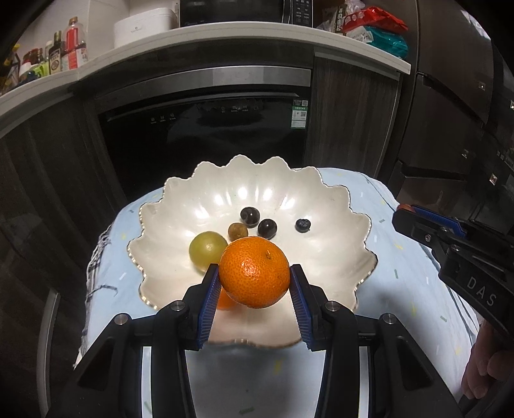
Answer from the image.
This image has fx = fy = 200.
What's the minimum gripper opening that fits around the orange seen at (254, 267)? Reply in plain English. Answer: The estimated width of the orange seen at (254, 267) is 4.0 centimeters.
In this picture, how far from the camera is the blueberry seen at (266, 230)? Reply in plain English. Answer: The range from the camera to the blueberry seen at (266, 230) is 25.9 centimeters.
